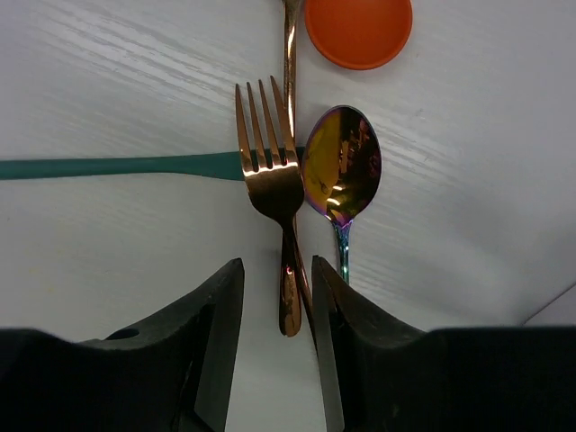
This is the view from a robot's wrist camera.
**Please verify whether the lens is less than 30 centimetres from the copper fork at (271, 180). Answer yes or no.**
Yes

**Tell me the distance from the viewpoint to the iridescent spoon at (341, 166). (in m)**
Approximately 0.148 metres

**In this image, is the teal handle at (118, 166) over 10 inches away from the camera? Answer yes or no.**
No

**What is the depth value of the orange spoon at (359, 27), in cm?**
Approximately 13.8 centimetres

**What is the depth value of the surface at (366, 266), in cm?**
Approximately 17.8 centimetres

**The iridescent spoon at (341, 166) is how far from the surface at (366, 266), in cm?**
Approximately 5.7 centimetres

